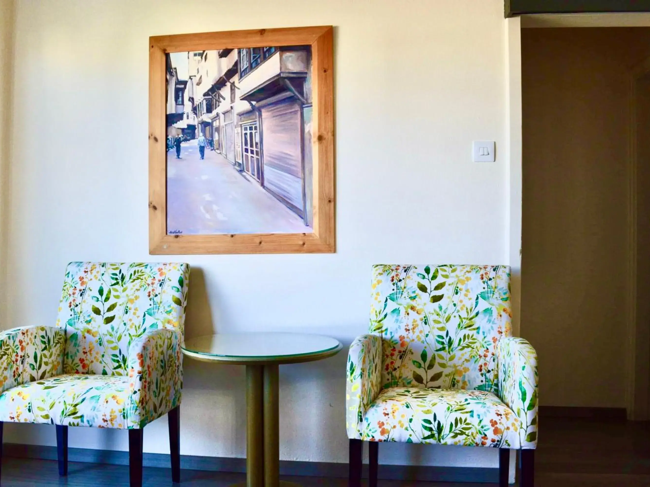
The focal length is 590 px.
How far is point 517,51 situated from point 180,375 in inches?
78.0

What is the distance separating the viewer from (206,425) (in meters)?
2.70

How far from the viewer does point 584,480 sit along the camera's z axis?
2.55m

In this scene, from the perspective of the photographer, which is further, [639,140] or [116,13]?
[639,140]

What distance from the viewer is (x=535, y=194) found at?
3.60m

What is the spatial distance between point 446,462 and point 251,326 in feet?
3.40

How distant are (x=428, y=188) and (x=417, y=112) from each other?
340 mm

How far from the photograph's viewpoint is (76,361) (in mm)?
2550

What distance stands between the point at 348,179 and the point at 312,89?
0.44 m

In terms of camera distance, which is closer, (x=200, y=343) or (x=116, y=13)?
(x=200, y=343)

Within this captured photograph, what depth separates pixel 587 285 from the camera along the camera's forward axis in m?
3.59

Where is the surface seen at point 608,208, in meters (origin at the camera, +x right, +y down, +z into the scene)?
(1.70, -0.21, 3.58)

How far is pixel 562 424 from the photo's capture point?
344 centimetres

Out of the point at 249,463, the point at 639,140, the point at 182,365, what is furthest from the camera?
the point at 639,140

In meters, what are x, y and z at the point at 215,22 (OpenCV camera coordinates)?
(-0.51, -1.03, 2.72)

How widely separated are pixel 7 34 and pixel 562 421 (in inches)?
144

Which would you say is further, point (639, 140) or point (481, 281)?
point (639, 140)

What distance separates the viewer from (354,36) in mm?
2643

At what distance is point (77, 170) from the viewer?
281 cm

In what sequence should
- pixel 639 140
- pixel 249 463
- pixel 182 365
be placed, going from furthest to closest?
pixel 639 140, pixel 182 365, pixel 249 463

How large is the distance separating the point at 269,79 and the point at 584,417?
2691 millimetres

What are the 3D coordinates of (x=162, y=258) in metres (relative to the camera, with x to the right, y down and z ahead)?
(-0.77, 0.07, 2.75)

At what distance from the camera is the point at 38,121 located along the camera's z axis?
112 inches
